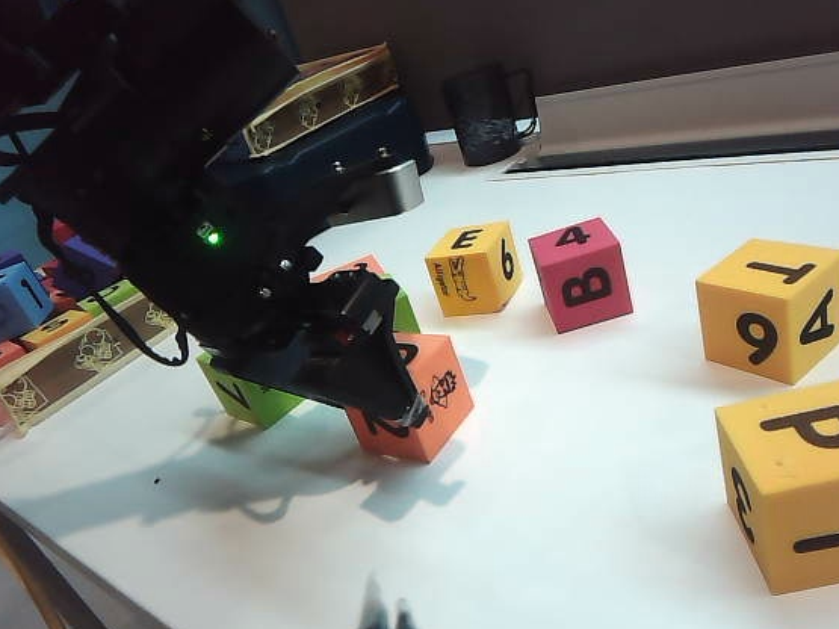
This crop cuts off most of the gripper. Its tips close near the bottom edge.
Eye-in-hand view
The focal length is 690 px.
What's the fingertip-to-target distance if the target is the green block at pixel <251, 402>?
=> 37.2 cm
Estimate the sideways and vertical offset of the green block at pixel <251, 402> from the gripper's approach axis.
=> left by 12.8 cm / down by 17.8 cm
